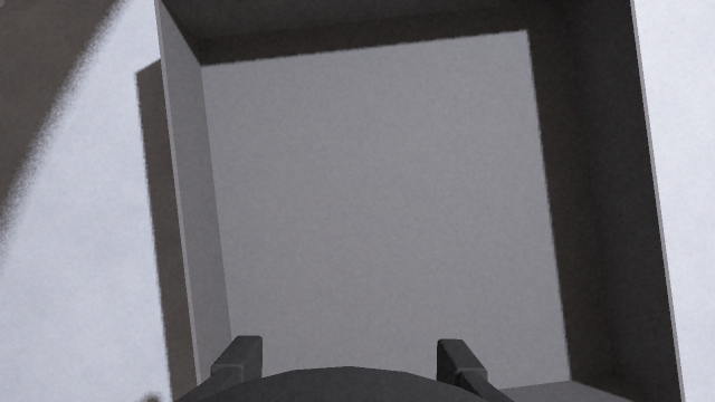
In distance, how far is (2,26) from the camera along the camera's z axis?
14.02 inches

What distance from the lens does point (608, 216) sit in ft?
1.11

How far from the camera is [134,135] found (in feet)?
1.17

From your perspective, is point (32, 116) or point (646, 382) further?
point (32, 116)

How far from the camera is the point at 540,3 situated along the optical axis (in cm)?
36.2

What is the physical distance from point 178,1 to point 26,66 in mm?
160

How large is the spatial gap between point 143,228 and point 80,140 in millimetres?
86

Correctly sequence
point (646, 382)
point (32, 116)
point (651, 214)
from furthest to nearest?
point (32, 116) → point (646, 382) → point (651, 214)

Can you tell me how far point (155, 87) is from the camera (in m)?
0.36

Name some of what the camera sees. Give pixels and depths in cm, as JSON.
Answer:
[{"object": "bin", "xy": [422, 190], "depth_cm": 35.7}]

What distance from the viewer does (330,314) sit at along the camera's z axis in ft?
1.16

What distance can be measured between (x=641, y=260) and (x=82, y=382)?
0.42m

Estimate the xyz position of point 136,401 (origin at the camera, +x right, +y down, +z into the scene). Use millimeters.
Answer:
(-173, 157, 353)

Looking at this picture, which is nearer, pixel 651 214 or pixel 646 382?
pixel 651 214

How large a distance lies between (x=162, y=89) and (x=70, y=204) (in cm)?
11.6

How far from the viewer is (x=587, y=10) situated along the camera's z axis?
33.5 centimetres

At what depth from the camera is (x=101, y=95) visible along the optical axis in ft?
1.17

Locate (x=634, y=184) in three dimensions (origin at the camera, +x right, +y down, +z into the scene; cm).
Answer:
(18.7, -1.1, 30.5)
